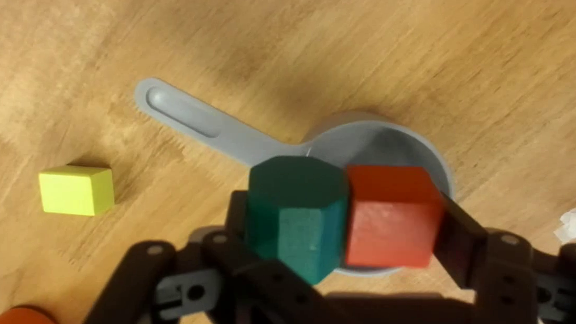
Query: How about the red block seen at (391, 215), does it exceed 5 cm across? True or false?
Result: false
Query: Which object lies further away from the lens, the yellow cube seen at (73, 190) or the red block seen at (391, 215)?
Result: the yellow cube
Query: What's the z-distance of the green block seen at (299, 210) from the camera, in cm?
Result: 13.1 cm
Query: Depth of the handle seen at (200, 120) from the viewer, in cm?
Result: 19.1 cm
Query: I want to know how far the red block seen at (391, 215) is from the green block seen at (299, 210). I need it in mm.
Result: 36 mm
